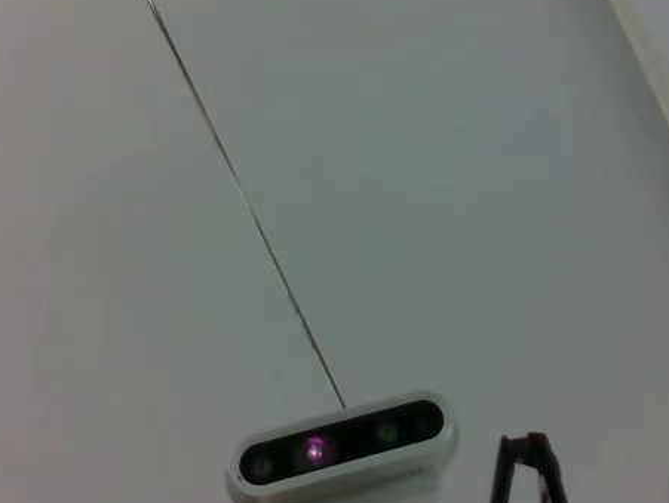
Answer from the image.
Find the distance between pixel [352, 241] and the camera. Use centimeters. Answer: approximately 68.4 centimeters
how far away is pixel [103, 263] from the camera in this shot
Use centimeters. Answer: approximately 66.5 centimeters
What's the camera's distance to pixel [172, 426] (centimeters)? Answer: approximately 66.6 centimeters
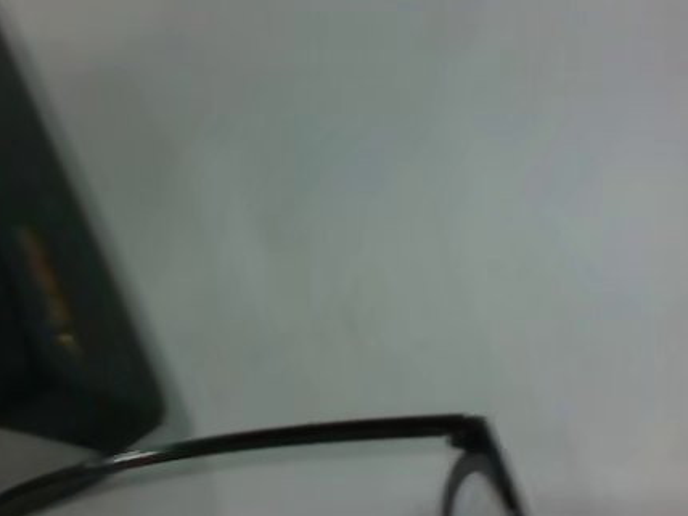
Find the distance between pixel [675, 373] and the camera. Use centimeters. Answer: approximately 31.3 centimeters
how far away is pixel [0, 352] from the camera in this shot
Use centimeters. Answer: approximately 19.5 centimeters
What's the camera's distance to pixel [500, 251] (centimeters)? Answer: approximately 32.1 centimeters
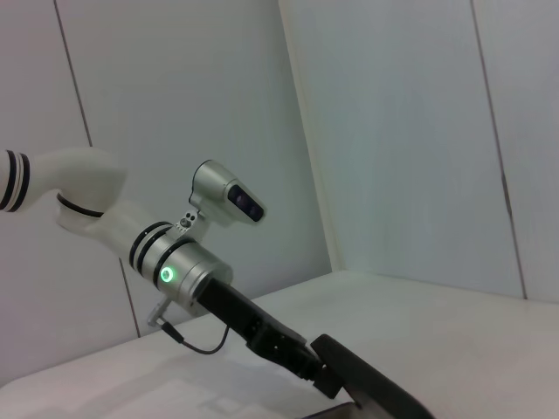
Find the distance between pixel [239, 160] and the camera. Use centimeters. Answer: approximately 83.9 centimeters
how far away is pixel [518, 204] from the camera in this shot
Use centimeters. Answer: approximately 60.0 centimeters
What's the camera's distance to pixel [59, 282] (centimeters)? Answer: approximately 71.4 centimeters
